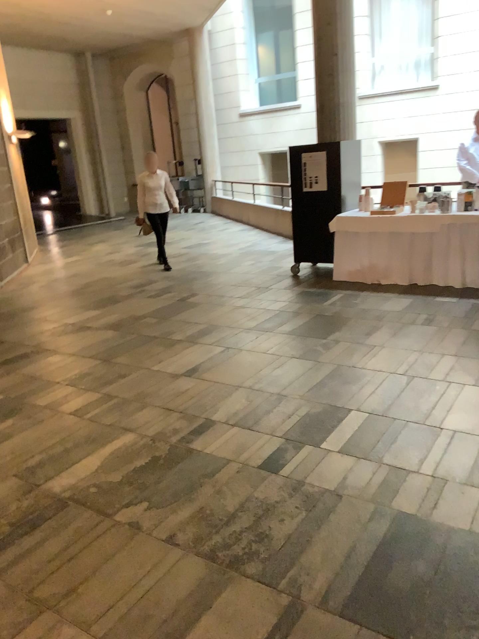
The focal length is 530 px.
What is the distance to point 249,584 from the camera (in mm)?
1879

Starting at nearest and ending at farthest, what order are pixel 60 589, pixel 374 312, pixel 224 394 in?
pixel 60 589 → pixel 224 394 → pixel 374 312

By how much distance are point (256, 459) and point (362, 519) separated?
2.17 feet

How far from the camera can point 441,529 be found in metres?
2.07

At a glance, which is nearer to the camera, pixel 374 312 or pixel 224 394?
pixel 224 394

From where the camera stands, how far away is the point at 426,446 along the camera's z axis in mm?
2635

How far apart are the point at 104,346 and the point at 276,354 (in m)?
1.53

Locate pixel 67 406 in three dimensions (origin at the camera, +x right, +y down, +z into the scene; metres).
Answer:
(-1.13, 0.58, 3.46)

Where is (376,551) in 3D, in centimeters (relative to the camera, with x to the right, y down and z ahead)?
(51, 87, 198)

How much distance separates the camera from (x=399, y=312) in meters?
4.81

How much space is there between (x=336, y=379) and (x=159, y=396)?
1.17 meters

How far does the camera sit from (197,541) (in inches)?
83.1

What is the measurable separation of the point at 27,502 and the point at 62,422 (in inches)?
31.6

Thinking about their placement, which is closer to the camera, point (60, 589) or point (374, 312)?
point (60, 589)

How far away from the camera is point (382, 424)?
9.50 feet

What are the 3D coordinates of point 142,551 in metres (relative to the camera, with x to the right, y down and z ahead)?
(-0.38, 0.92, 2.09)

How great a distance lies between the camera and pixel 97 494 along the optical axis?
2484 millimetres

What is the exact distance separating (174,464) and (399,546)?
1.16 metres

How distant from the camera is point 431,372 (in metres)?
3.50

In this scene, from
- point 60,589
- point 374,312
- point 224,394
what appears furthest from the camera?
point 374,312

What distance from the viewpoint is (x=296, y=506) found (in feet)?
7.47

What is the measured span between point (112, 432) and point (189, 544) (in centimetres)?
113
